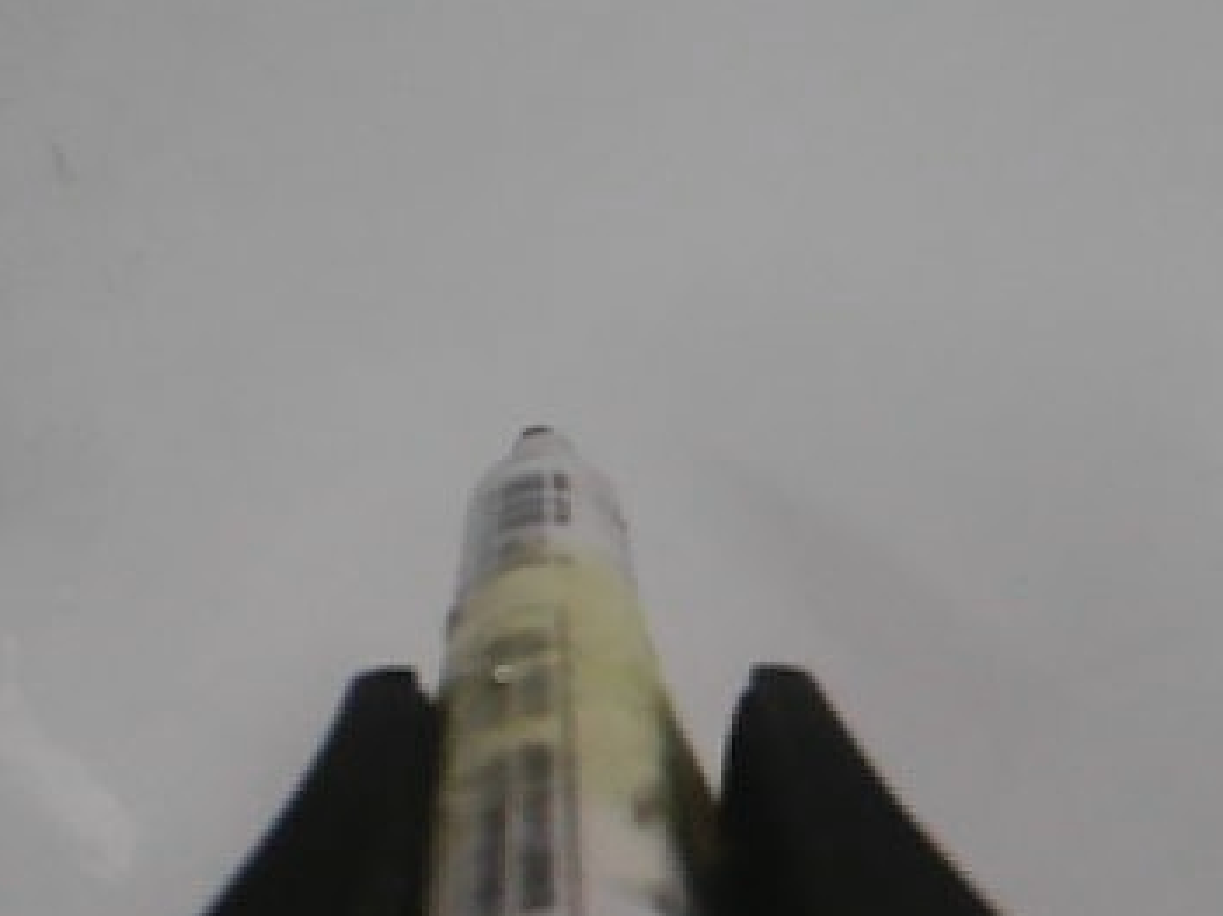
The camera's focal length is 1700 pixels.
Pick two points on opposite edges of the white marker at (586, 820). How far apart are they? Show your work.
Physical size ≈ 1.4 cm
Opposite edges: (437, 820), (705, 820)
Apparent size = 705 - 437 = 268 px
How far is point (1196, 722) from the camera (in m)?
0.223
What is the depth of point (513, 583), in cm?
11.7
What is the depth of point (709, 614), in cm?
24.8
